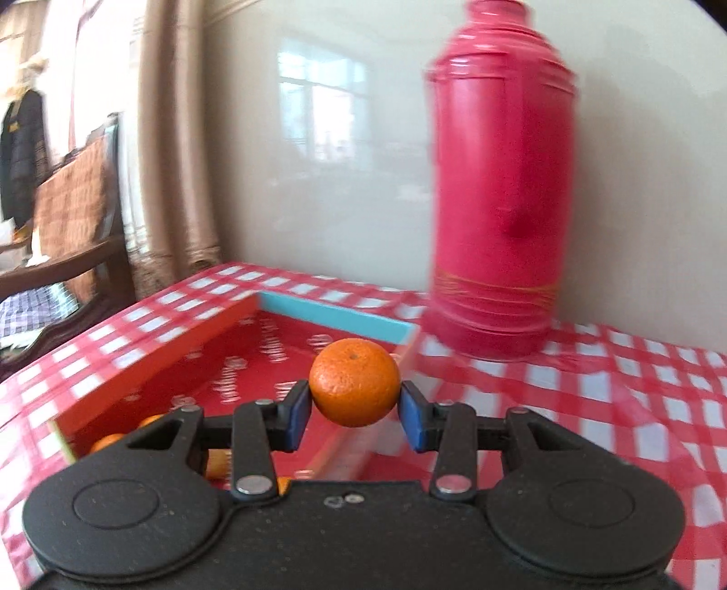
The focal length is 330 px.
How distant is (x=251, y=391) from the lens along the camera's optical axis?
269 millimetres

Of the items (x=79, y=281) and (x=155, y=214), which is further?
(x=79, y=281)

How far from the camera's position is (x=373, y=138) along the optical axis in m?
0.424

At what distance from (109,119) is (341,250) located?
2.570 ft

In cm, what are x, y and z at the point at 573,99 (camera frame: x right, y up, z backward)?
(18.7, 18.0, -20.3)

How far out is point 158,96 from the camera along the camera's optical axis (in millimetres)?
451

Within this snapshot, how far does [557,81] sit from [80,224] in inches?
40.93

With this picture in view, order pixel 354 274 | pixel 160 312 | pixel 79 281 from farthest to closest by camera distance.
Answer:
pixel 79 281 → pixel 354 274 → pixel 160 312

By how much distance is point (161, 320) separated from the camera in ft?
1.263

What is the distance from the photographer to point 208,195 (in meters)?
0.577

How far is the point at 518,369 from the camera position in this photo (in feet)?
0.930

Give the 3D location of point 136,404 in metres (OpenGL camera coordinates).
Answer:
(-0.165, -0.072, -0.208)

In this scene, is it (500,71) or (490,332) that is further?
(490,332)

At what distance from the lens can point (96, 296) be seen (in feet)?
2.079

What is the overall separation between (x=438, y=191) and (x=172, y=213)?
504 millimetres

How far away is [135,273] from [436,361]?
0.623 meters

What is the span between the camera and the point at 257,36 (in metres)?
0.432

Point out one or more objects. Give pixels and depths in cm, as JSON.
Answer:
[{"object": "round orange", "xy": [355, 382], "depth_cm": 11.3}, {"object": "shallow red tray", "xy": [159, 359], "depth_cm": 22.8}]
